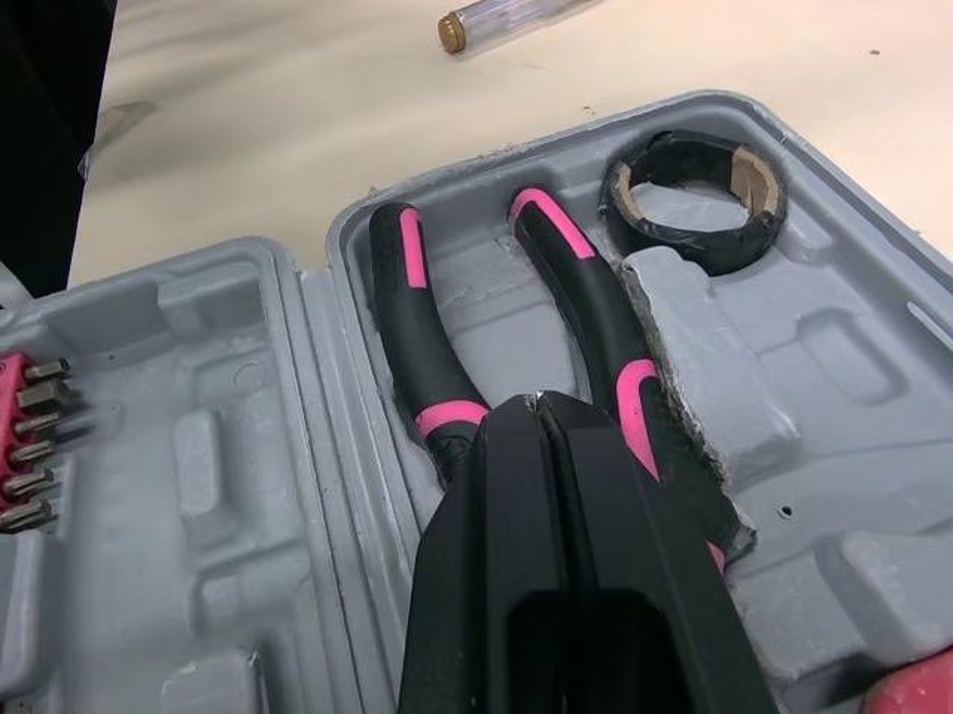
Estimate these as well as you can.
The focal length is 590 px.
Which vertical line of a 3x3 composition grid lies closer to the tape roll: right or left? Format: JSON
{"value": "right"}
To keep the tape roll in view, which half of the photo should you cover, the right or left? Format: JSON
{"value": "left"}
